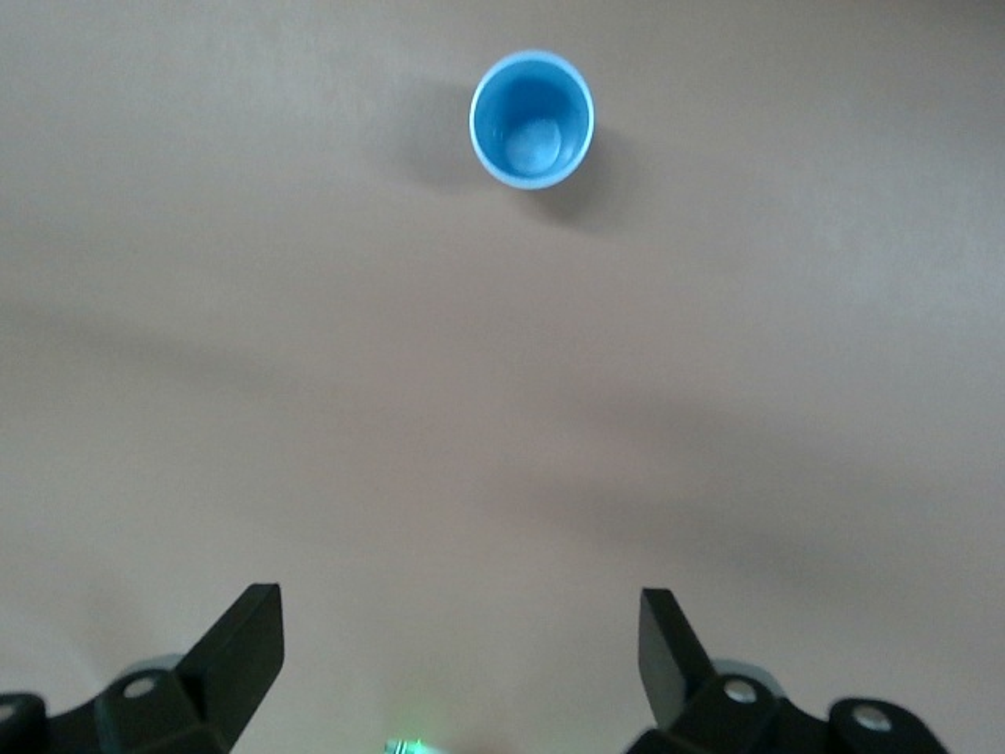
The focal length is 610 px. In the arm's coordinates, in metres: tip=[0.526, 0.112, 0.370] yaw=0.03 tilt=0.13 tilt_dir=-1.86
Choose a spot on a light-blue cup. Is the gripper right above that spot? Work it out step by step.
Light-blue cup: pixel (531, 102)
Spot straight below the gripper: (506, 350)
Offset right in the picture: about 0.021 m
Offset up in the picture: about 0.187 m
Picture right, in the arm's axes = (cos(yaw), sin(yaw)) = (cos(0.03), sin(0.03)) = (1.000, 0.030)
Picture up, in the arm's axes = (-sin(yaw), cos(yaw)) = (-0.030, 1.000)
Move = offset right * picture right + offset up * picture up = 0.021 * (1.000, 0.030) + 0.187 * (-0.030, 1.000) = (0.015, 0.188) m
Goal = tip + move = (0.526, 0.112) + (0.015, 0.188) = (0.541, 0.300) m
Length of the move = sqrt(0.015^2 + 0.188^2) = 0.189 m
Lined up (within 0.02 m)? 0.189 >= 0.02, so no
